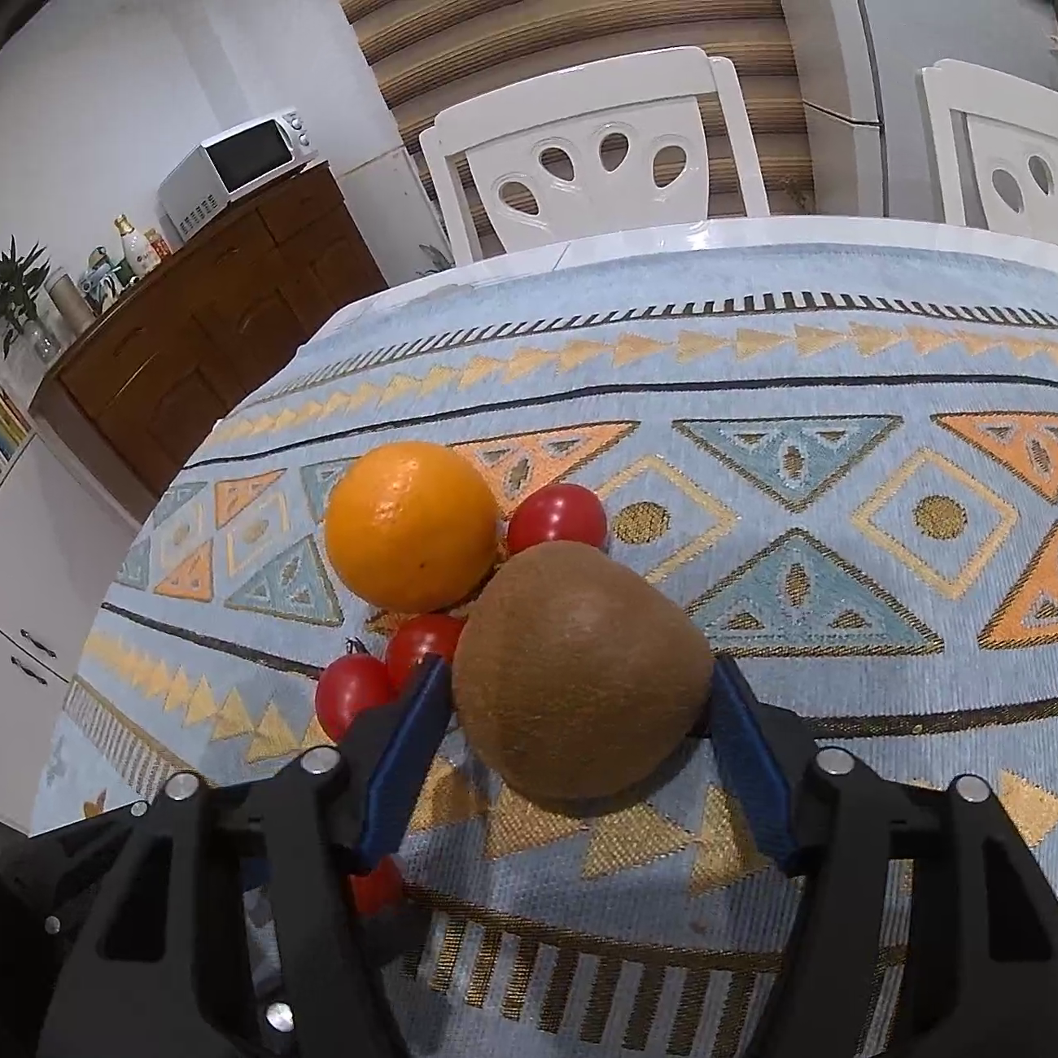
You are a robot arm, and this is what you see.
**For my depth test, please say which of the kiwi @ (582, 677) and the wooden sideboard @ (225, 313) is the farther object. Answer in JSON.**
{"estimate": "wooden sideboard"}

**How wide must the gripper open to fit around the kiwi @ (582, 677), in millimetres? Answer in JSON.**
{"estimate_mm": 56}

